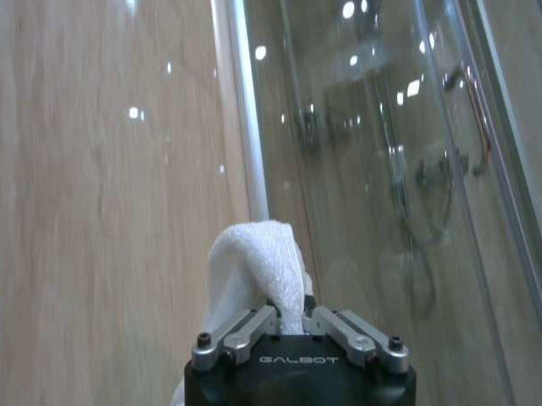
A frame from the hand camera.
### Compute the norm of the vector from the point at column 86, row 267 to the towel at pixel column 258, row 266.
6.1 inches

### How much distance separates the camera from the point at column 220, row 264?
7.3 inches

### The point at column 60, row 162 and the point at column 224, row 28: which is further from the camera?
the point at column 224, row 28

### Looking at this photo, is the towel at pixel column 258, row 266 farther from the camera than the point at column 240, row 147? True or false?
false

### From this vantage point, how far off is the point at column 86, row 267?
9.1 inches

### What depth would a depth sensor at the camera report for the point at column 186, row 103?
16.7 inches

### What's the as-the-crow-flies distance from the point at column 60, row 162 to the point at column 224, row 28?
19.8 inches

